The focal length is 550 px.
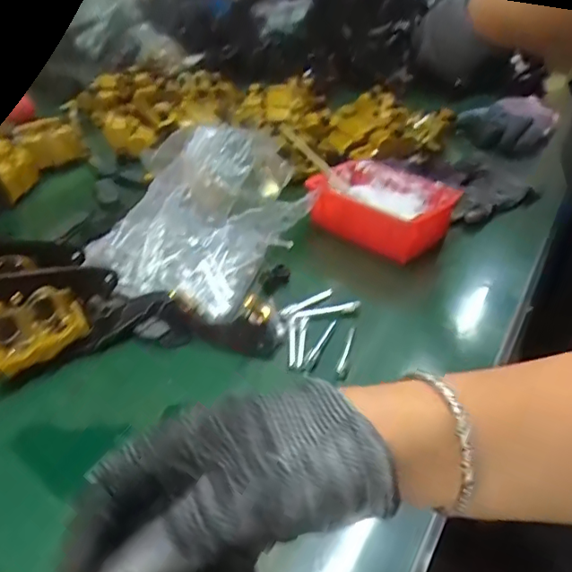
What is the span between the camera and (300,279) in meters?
0.577

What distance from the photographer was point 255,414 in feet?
0.732

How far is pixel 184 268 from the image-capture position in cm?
50.4

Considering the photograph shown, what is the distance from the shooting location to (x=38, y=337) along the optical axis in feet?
1.392

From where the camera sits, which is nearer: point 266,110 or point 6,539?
point 6,539

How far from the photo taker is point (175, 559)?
0.202 metres

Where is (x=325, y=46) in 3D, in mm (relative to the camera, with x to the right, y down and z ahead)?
(84, -516, 1191)

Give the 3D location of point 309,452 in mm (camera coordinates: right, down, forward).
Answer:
(9, 63, 210)

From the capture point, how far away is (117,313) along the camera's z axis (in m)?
0.479

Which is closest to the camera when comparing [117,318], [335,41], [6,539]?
[6,539]

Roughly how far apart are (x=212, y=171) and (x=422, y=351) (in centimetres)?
30.3

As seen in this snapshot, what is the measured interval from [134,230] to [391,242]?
0.833ft

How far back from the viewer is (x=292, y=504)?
20.4 cm

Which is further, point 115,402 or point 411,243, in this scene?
point 411,243

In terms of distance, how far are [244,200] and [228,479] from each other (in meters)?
0.441

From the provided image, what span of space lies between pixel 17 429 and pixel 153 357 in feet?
0.362

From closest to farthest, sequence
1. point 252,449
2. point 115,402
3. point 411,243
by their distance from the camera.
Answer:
point 252,449 → point 115,402 → point 411,243

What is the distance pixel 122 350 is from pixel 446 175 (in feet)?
1.556

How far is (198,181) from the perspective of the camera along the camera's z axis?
1.701ft

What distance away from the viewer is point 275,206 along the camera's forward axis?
1.858ft

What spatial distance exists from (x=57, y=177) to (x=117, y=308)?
1.040 feet

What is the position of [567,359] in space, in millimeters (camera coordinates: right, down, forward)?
(154, 40, 302)

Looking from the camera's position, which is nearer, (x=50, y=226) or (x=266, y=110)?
(x=50, y=226)
